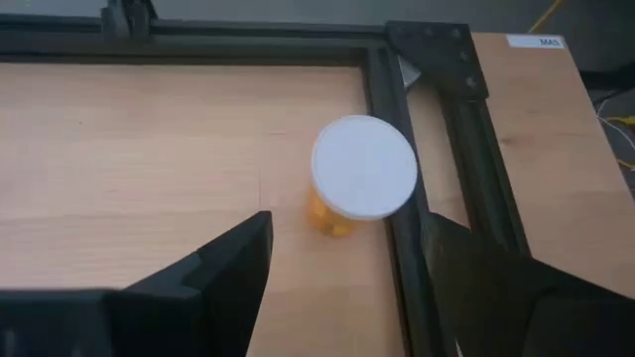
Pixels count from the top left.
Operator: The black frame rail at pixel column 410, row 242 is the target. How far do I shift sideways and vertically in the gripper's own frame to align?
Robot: 4.1 cm to the right, then 3.8 cm down
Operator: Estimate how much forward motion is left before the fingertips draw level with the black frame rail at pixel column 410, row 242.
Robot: 5.6 cm
